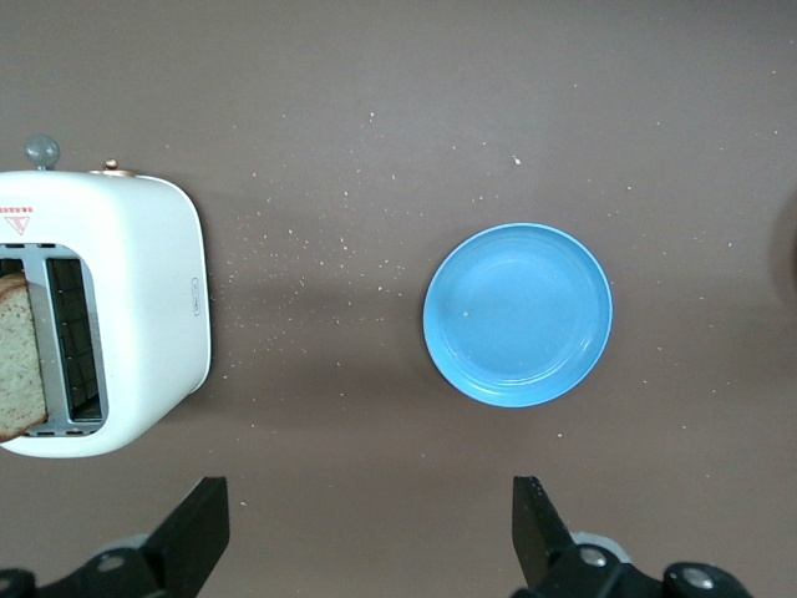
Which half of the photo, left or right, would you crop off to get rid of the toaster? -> left
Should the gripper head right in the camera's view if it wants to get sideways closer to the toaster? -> no
